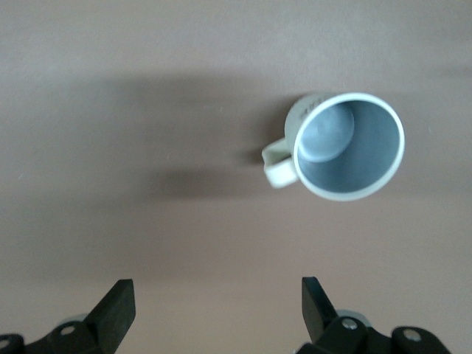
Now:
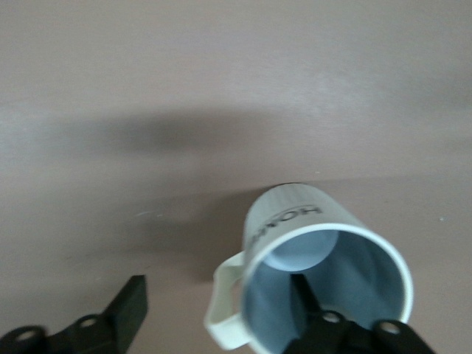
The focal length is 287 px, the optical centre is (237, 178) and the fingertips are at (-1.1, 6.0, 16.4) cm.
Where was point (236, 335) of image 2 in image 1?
[286, 171]
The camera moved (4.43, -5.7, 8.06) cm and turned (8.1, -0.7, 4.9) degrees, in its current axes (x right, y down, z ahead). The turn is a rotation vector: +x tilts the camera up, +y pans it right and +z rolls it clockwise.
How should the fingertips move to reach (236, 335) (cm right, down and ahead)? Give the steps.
Same point in image 1: (286, 171)
Lens distortion: small
Without the rotation = (286, 171) rotated by (-8.1, 0.7, -4.9) degrees = (291, 207)
Disparity in y = 207 - 335 = -128 px
Pixels from centre = 207 - 178 = 29 px
Depth = (focal length * move down - pixels from centre * move ahead) / disparity = (287 * (-5.7) - 29 * 8.06) / (-128) = (-1635.9 - 233.74) / (-128) = -1869.64 / (-128) = 14.6 cm
Right of the camera = (x - centre x) * depth / focal length = (236 - 237) * 14.6 / 287 = -0.1 cm
Down from the camera = (y - centre y) * depth / focal length = (335 - 178) * 14.6 / 287 = 8.0 cm
From the fingertips = (right, down, depth) - fingertips = (-0.1, 8.0, 14.6) - (-1.1, 6.0, 16.4) = (1.0, 2.0, -1.8) cm
Between the fingers? no
